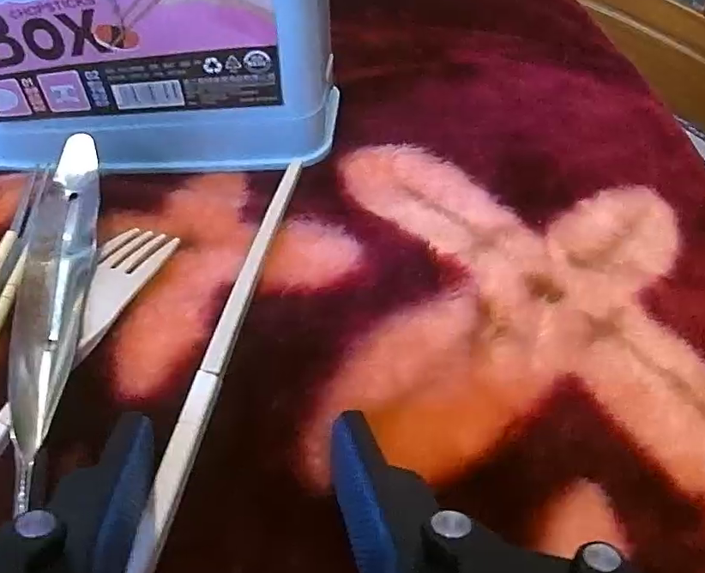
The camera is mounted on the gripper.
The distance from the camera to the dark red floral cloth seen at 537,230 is 18 centimeters.
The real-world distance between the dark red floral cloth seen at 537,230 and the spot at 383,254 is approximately 6 centimeters.
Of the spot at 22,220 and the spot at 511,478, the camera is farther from the spot at 22,220.
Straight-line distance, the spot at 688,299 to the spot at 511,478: 10 centimeters.
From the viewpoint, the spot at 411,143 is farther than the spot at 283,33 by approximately 5 centimeters.
